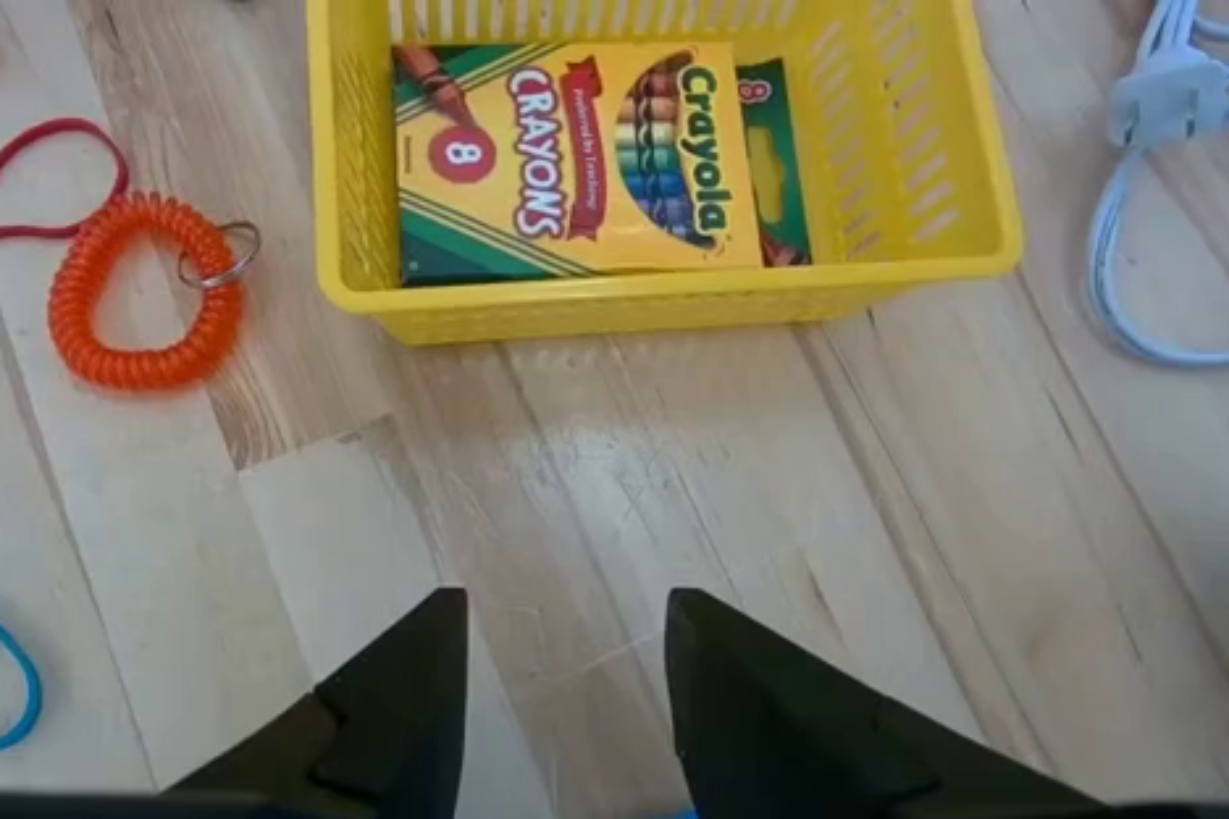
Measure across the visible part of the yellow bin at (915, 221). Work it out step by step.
Physical span ≈ 15.3 cm
Edges: (316, 171), (1009, 171)
Apparent span = 1009 - 316 = 693 px
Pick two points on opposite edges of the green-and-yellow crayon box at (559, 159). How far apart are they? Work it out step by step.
Physical span ≈ 9.5 cm
Edges: (397, 167), (743, 150)
Apparent span = √((743 - 397)² + (167 - 150)²) = 346 px
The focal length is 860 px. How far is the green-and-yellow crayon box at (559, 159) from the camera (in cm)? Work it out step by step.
Depth = focal length · physical span / apparent span = 860 · 9.5 / 346 = 23.6 cm
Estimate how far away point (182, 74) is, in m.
0.244
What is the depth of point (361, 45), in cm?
21.0
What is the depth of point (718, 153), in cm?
23.4
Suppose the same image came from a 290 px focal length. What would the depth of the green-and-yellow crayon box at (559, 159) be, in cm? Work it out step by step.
Depth = focal length · physical span / apparent span = 290 · 9.5 / 346 = 8.0 cm
